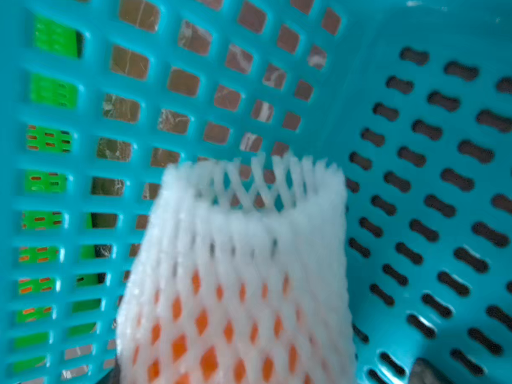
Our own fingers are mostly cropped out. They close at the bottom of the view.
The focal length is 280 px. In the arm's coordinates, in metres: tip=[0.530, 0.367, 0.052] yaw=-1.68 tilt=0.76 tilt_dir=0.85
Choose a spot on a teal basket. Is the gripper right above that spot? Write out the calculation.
Teal basket: at (510, 150)
Going straight down, the gripper lands at: (273, 369)
Error right in the picture ≈ 0.060 m
Error up in the picture ≈ 0.066 m
Picture right, in the arm's axes = (cos(yaw), sin(yaw)) = (cos(-1.68), sin(-1.68)) = (-0.109, -0.994)
Picture up, in the arm's axes = (-sin(yaw), cos(yaw)) = (0.994, -0.109)
Move = error right × picture right + error up × picture up = 0.060 × (-0.109, -0.994) + 0.066 × (0.994, -0.109) = (0.059, -0.067) m
New position = tip + move = (0.530, 0.367) + (0.059, -0.067) = (0.589, 0.300) m
Distance to move = √(0.059² + (-0.067)²) = 0.089 m
Lined up (within 0.02 m)? 0.089 ≥ 0.02, so no
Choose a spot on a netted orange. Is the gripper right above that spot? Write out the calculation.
Netted orange: at (218, 347)
Going straight down, the gripper lands at: (273, 369)
Error right in the picture ≈ 0.007 m, after correcting for the viewing angle (in raw pixels, the point is left of the landing spot)
Error up in the picture ≈ 0.021 m
Picture right, in the arm's axes = (cos(yaw), sin(yaw)) = (cos(-1.68), sin(-1.68)) = (-0.109, -0.994)
Picture up, in the arm's axes = (-sin(yaw), cos(yaw)) = (0.994, -0.109)
Move = error right × picture right + error up × picture up = 0.007 × (-0.109, -0.994) + 0.021 × (0.994, -0.109) = (0.020, -0.009) m
New position = tip + move = (0.530, 0.367) + (0.020, -0.009) = (0.550, 0.358) m
Distance to move = √(0.020² + (-0.009)²) = 0.022 m
Lined up (within 0.02 m)? 0.022 ≥ 0.02, so no
